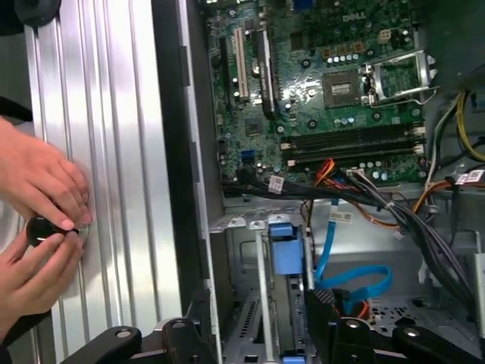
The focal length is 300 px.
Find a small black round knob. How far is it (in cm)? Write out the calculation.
Pixel: (45, 228)
Edge pixels: (40, 217), (48, 237)
Apparent span = sqrt((48 - 40)^2 + (237 - 217)^2) = 22 px
True span ≈ 2.9 cm
Depth = focal length * true span / apparent span = 300 * 2.9 / 22 = 39.5 cm
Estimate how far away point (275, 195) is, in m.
0.313
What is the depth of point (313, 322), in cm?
14.0
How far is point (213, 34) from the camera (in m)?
0.383
